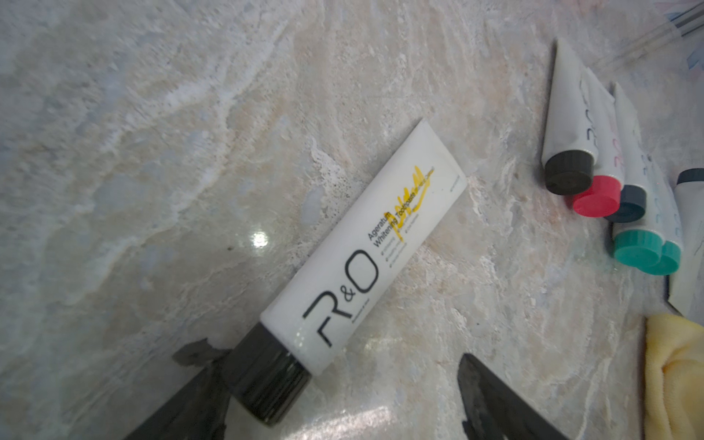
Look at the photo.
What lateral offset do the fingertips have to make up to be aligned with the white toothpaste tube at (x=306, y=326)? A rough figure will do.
0.02 m to the left
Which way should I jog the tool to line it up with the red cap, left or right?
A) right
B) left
A
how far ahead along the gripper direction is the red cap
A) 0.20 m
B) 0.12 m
B
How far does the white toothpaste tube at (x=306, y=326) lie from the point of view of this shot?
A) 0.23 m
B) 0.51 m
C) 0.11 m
C
